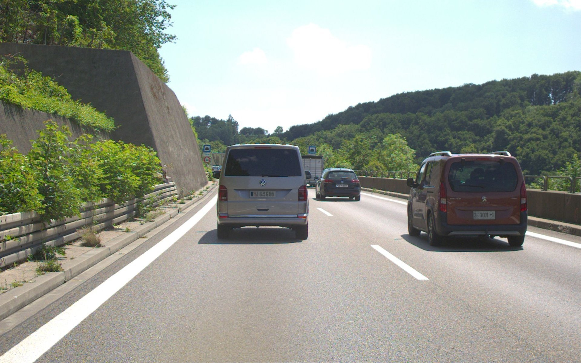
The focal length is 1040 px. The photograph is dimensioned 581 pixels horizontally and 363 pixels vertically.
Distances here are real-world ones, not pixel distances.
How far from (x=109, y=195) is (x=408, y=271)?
7.88m

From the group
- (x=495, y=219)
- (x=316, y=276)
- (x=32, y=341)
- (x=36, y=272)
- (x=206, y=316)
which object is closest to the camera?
(x=32, y=341)

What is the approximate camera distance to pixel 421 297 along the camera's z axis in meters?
12.3

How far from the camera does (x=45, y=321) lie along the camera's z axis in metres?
10.1

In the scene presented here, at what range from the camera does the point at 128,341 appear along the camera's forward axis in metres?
8.96

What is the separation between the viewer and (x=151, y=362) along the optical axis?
8.01 meters

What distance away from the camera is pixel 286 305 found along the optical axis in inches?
453

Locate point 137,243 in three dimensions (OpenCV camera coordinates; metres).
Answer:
(-2.89, 1.26, 19.83)

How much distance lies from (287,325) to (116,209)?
40.1ft

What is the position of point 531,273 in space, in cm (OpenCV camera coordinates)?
(357, 139, 1523)

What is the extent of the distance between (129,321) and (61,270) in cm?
352

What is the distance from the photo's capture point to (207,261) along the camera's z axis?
1643 cm

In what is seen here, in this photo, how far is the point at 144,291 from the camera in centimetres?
1251

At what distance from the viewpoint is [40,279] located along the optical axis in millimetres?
12571

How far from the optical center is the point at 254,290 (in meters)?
12.7

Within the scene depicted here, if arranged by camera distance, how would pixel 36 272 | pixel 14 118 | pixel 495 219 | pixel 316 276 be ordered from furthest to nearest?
pixel 14 118, pixel 495 219, pixel 316 276, pixel 36 272

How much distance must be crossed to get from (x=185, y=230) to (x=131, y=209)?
1380mm

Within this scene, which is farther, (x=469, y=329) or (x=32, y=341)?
(x=469, y=329)

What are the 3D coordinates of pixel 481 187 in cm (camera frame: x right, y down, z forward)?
(349, 18, 1876)

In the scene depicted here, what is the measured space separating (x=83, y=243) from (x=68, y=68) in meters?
22.1

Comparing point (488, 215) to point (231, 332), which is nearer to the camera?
point (231, 332)

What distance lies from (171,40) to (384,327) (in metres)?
59.1

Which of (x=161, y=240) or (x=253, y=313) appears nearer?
(x=253, y=313)
